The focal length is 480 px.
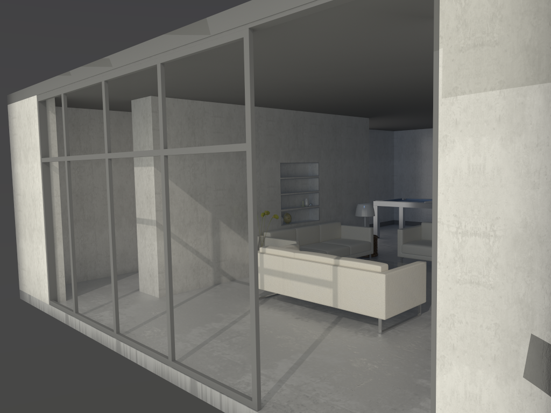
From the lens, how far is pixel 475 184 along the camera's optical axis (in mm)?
2020

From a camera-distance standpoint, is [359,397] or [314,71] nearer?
[359,397]

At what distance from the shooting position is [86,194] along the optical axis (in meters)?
6.95

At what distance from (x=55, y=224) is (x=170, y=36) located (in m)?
3.29

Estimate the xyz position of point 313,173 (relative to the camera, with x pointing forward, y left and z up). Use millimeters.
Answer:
(8150, -648, 565)

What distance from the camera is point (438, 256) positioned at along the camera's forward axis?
216 cm

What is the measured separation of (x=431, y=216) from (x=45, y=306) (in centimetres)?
930

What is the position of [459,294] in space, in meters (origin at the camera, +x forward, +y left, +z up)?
(2.11, -0.81, -0.39)

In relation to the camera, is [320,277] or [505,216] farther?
[320,277]

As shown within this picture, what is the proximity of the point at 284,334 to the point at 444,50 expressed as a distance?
3230 mm

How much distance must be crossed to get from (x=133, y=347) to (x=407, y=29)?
348cm

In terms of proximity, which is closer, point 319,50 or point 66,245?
point 319,50

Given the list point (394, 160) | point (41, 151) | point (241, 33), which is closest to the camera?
point (241, 33)

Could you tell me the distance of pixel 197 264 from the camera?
639 cm

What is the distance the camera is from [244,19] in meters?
2.97

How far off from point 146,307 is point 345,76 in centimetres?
342

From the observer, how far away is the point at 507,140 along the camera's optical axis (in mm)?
1917

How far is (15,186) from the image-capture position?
636cm

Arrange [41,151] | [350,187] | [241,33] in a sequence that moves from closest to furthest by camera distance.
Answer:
1. [241,33]
2. [41,151]
3. [350,187]

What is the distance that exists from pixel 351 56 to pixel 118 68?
2.00 meters

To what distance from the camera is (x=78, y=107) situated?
676 centimetres

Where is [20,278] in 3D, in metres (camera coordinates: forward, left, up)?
(6.50, 3.48, -0.99)

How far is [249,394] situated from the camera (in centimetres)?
339
